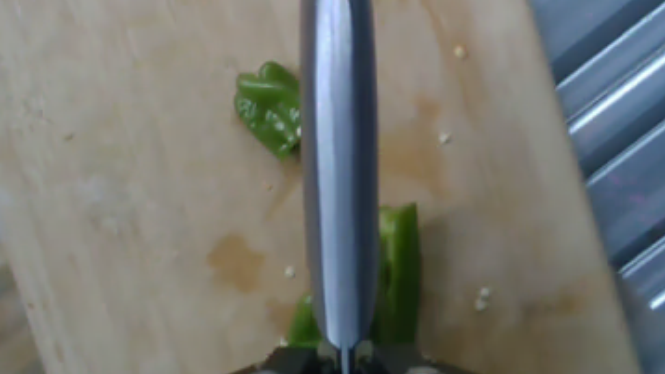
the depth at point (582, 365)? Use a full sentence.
Point (582, 365) is at a depth of 34.3 cm.
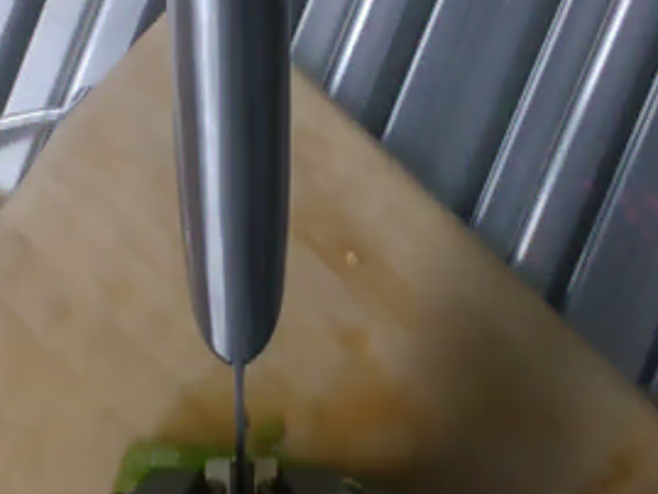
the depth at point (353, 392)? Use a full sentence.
Point (353, 392) is at a depth of 35.9 cm.
